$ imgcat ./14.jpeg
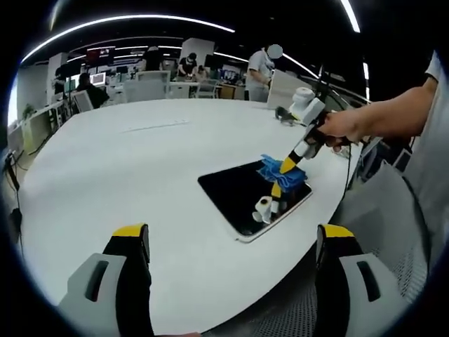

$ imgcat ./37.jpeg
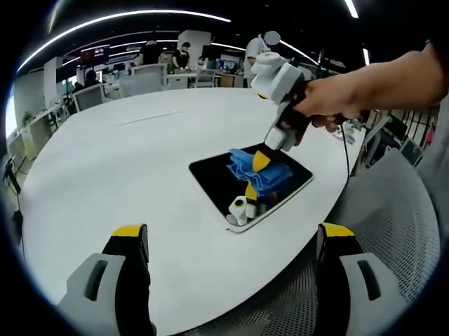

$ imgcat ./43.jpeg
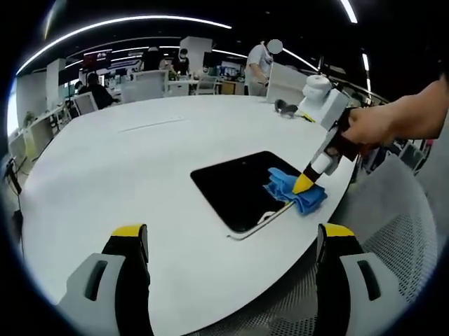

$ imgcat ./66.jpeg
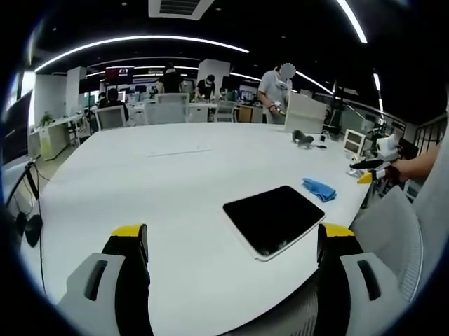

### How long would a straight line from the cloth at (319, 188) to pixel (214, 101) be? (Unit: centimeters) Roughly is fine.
341

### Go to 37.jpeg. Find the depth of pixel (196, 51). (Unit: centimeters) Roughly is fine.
356

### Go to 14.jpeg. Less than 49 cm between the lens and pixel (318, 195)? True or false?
True

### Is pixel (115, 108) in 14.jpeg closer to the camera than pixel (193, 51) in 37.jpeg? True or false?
True

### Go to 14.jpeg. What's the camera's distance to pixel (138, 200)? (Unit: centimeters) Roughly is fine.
23

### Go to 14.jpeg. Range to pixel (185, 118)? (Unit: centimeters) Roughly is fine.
64

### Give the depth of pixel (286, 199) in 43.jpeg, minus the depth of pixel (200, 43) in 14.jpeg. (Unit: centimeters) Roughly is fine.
-337

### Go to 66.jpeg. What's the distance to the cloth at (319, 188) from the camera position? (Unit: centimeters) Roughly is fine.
42

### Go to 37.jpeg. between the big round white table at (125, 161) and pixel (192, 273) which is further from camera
big round white table at (125, 161)

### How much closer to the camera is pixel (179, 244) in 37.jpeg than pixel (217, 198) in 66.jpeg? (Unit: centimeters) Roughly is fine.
20

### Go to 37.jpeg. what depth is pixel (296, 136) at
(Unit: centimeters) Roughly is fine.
21

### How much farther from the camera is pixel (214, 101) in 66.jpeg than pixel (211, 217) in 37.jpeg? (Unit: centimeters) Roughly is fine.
313

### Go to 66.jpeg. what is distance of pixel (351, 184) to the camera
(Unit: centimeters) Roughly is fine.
51

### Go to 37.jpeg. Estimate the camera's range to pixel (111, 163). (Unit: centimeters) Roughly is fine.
27

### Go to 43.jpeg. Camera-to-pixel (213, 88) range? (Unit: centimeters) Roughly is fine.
308

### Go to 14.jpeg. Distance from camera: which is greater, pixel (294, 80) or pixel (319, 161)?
pixel (294, 80)

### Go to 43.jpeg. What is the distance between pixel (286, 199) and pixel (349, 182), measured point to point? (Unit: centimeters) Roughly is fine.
29

